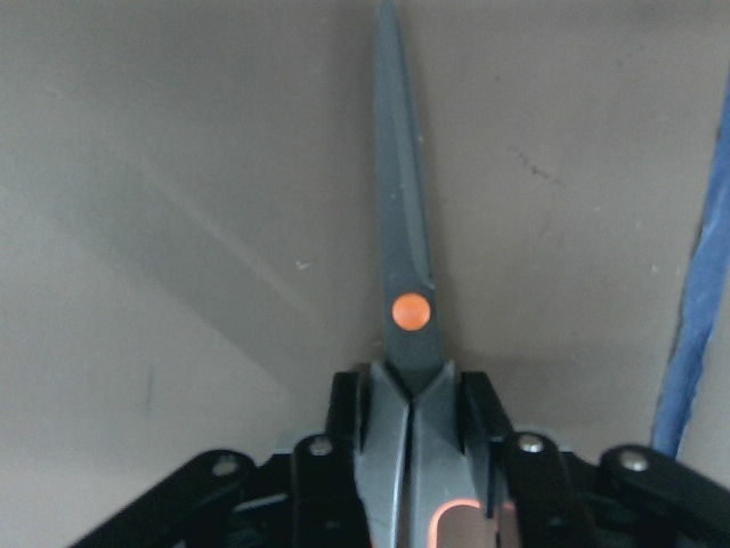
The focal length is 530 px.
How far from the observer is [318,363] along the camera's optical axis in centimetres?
15.0

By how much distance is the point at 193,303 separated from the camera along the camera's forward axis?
0.490 feet

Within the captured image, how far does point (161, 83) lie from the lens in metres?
0.141

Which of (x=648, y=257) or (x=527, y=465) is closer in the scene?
(x=527, y=465)

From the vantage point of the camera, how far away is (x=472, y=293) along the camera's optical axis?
146 mm

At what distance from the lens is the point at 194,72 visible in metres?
0.140

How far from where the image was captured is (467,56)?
13.6cm

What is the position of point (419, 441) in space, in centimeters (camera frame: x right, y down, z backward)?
(1.3, 4.4, -13.7)

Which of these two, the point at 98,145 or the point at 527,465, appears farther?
the point at 98,145

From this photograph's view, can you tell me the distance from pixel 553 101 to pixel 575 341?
6.6 cm

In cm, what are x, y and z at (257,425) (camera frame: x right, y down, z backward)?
(-3.3, 4.4, -15.3)

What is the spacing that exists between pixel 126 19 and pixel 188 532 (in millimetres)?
125

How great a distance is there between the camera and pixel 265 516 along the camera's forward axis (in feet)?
0.326

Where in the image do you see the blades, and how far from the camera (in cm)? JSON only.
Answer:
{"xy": [407, 252], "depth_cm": 13.9}

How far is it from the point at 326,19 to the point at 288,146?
3.4 centimetres

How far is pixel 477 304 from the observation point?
0.482 ft

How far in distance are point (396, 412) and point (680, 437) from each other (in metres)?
0.085
